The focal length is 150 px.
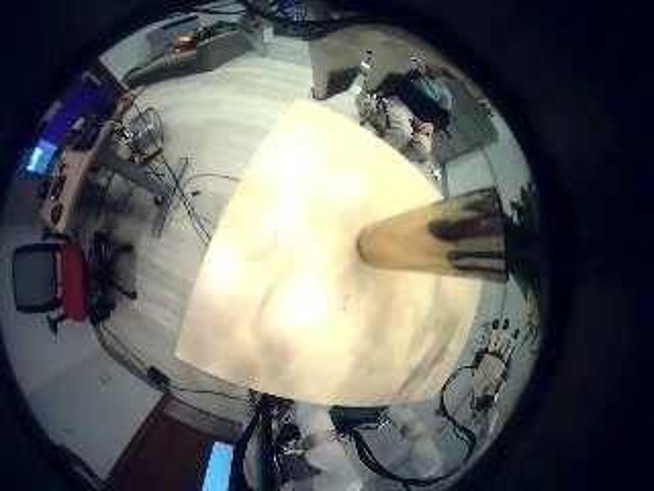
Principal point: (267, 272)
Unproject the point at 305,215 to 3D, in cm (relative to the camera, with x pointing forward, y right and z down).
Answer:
(29.5, 7.3, -11.6)

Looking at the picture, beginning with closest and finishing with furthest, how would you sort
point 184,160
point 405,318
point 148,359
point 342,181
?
1. point 342,181
2. point 405,318
3. point 184,160
4. point 148,359

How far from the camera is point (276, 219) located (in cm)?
29.4

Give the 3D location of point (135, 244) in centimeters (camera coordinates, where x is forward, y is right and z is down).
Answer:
(96.1, -106.5, -22.6)

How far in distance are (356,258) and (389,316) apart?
183 millimetres

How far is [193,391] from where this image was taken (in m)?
1.066

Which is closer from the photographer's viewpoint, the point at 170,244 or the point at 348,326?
the point at 348,326

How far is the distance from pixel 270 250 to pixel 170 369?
1.451 metres

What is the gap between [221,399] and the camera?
3.552 feet

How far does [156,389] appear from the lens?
1032 mm

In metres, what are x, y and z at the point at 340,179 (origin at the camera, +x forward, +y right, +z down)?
(0.290, 0.159, -0.210)

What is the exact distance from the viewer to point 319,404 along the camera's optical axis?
1.114 feet

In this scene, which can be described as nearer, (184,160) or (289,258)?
(289,258)

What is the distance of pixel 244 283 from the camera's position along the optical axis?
302 mm

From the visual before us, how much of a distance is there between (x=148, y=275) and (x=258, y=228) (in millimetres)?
1152

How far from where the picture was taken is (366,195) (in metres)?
0.294

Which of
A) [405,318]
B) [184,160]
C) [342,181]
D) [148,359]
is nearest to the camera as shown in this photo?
[342,181]

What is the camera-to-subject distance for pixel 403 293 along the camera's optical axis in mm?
316

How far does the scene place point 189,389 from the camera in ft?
3.496

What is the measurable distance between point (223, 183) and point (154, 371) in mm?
1721

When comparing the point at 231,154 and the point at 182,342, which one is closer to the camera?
the point at 182,342

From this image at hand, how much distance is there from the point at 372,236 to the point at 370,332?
24.0cm

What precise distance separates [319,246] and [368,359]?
12.89 inches
